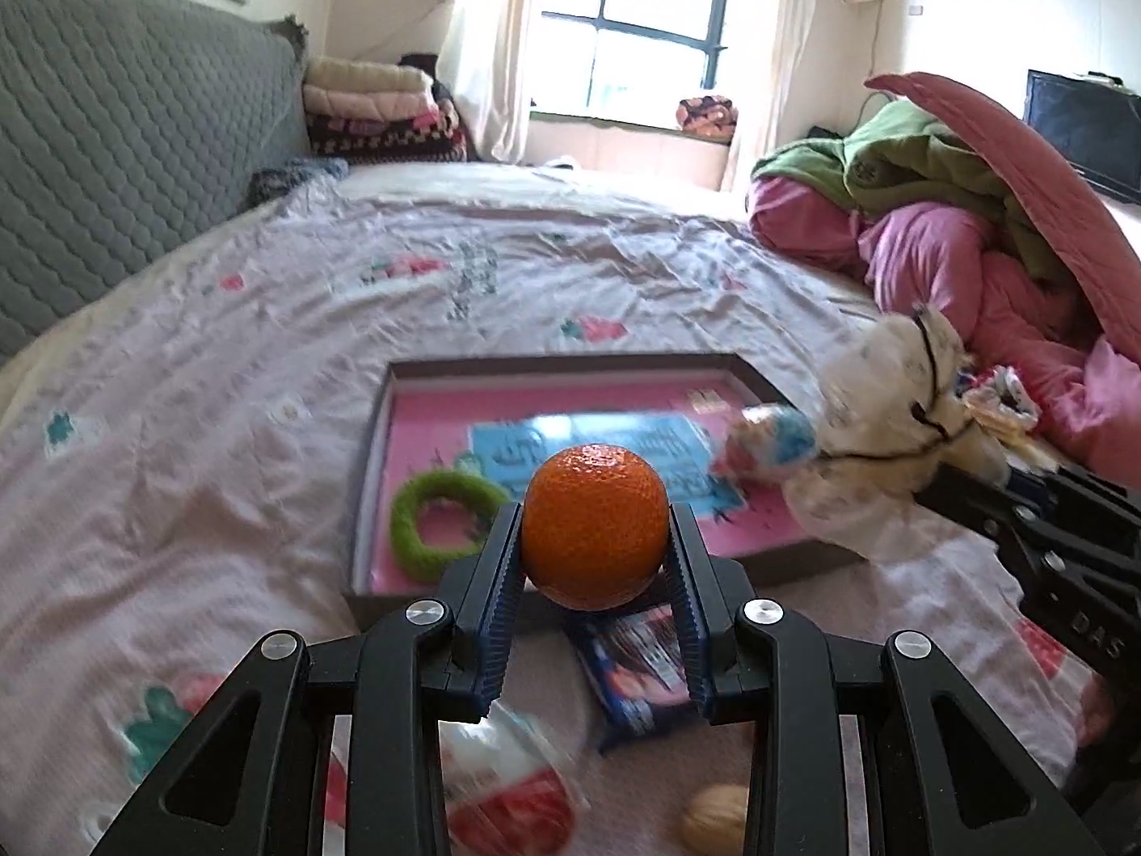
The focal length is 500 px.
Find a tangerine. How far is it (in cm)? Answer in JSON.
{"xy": [596, 517], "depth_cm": 10.1}
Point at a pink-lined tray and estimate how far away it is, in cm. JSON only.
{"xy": [430, 404], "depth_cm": 37.0}
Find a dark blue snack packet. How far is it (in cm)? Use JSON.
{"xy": [632, 659], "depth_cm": 18.6}
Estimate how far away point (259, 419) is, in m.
0.302
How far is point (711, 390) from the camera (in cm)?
43.7
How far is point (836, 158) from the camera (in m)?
0.958
